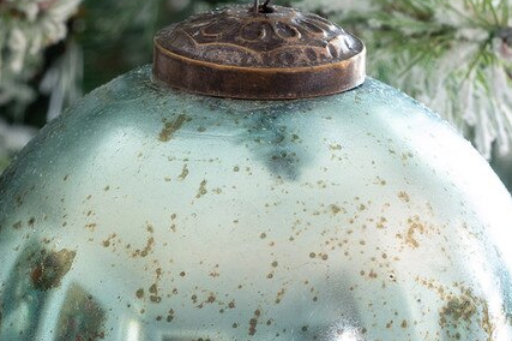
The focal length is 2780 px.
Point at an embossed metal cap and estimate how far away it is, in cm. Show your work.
Position in the image: (258, 54)
Opposite edges: (154, 51), (362, 57)
Span in the image = sqrt((362 - 154)^2 + (57 - 51)^2) = 208 px
True span ≈ 3.5 cm
Distance from the camera = focal length * true span / span in the image = 2780 * 3.5 / 208 = 46.8 cm
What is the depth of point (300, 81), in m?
0.459
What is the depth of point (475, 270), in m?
0.452
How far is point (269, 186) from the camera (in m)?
0.440
